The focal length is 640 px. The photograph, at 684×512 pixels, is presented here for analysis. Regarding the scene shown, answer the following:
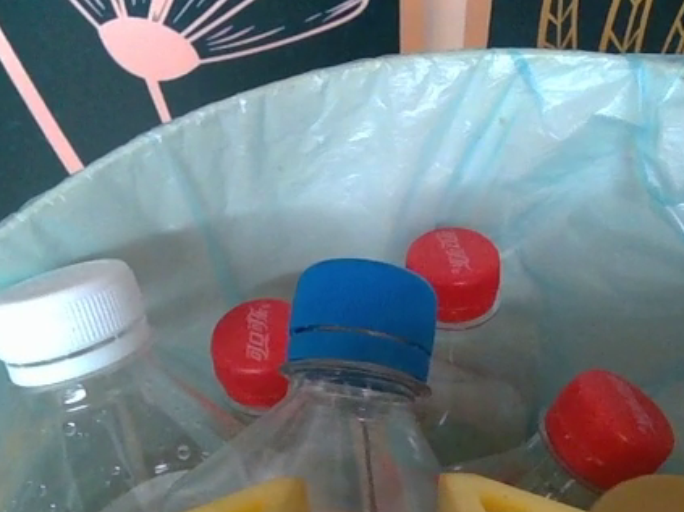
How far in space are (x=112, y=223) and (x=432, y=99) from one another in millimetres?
96

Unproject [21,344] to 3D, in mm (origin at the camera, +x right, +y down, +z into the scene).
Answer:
(-64, 18, 128)

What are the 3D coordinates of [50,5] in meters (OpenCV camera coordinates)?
(-0.123, -0.106, 0.274)

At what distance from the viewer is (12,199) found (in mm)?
347

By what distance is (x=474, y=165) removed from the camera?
8.02 inches

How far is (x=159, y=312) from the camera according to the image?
17.4cm

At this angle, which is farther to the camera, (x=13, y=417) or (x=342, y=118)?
(x=342, y=118)

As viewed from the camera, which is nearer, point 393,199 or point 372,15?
point 393,199

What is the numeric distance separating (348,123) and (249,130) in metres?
0.030

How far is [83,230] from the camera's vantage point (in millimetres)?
152

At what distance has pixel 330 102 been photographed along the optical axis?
0.181 m

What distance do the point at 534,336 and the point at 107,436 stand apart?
15.3 cm

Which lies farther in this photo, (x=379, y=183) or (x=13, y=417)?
(x=379, y=183)

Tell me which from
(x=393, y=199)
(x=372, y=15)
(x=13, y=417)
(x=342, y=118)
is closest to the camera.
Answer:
(x=13, y=417)

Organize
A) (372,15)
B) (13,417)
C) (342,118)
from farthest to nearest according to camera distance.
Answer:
1. (372,15)
2. (342,118)
3. (13,417)

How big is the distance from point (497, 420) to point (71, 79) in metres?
0.241

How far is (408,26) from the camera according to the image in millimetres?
299

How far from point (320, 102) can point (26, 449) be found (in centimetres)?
11.4

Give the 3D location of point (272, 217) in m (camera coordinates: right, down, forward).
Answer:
(-0.021, -0.012, 0.192)

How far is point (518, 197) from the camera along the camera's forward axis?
0.693ft

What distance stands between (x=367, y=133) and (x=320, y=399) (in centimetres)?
9.5

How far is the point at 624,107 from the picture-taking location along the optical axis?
0.180m

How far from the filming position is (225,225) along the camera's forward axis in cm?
18.2
